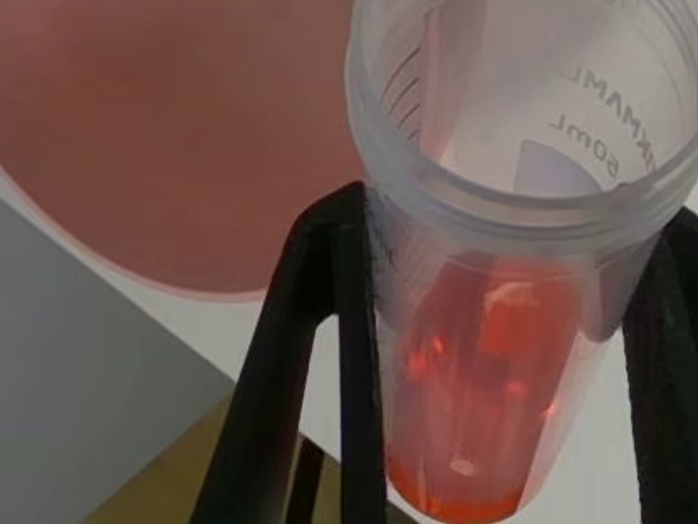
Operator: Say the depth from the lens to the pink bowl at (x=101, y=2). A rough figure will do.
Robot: approximately 12 in
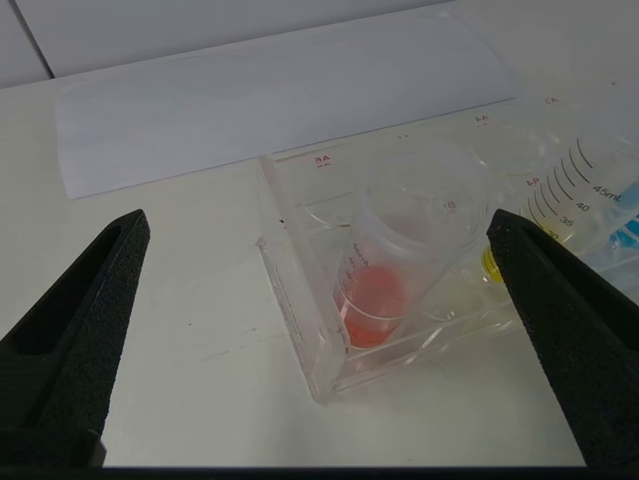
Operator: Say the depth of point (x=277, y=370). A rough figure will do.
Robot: approximately 8 in
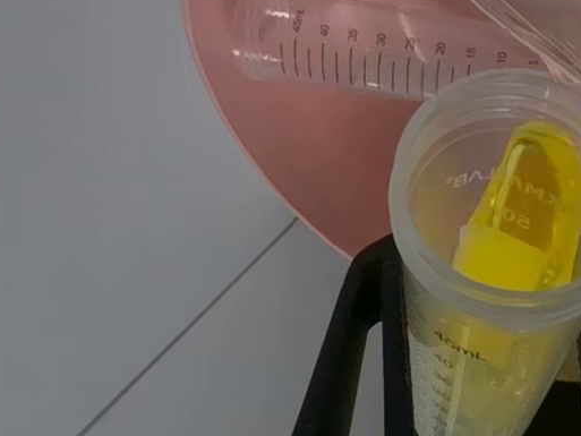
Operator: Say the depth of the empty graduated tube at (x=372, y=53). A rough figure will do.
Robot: approximately 9 in
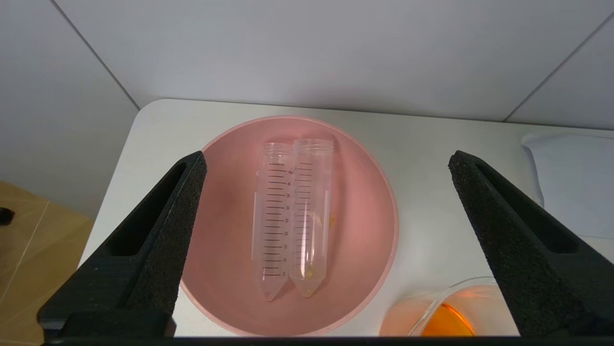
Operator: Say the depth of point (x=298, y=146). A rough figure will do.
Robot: approximately 9 in
